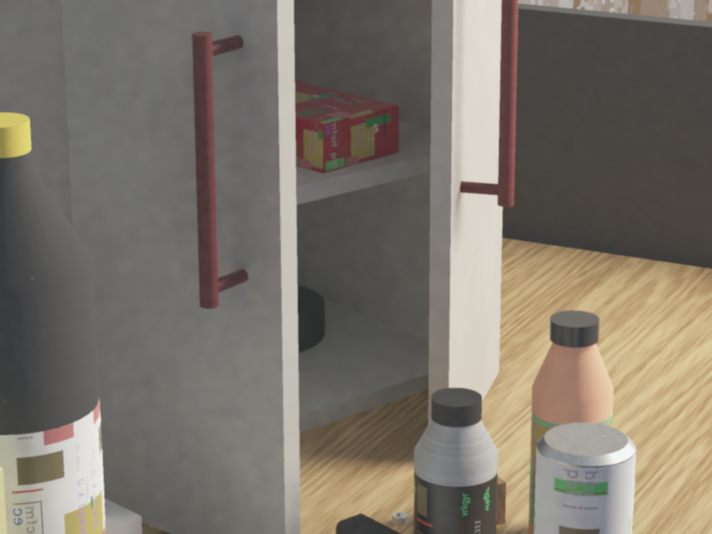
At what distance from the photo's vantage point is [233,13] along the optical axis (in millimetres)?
1182

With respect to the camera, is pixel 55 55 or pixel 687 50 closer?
pixel 55 55

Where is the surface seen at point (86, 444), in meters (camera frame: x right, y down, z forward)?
(-0.143, 0.094, 1.120)

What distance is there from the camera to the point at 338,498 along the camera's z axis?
1383mm

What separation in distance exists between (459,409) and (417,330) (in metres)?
0.395

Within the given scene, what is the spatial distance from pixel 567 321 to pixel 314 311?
0.375 metres

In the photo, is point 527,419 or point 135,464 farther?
point 527,419

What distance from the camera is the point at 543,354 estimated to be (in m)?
1.628

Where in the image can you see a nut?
(400, 518)

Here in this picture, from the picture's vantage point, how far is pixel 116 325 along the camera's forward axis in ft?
4.296

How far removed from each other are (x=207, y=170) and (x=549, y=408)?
0.856ft

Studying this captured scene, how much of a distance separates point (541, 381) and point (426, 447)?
8.7 cm

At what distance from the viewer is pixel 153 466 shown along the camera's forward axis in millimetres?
1321

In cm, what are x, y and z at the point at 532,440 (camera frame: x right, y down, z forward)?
(10.8, 10.7, 129.8)

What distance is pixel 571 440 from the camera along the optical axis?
113.7cm

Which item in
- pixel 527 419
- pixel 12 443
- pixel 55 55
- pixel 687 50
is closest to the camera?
pixel 12 443

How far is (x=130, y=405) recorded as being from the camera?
1320mm

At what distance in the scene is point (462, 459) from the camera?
1.236m
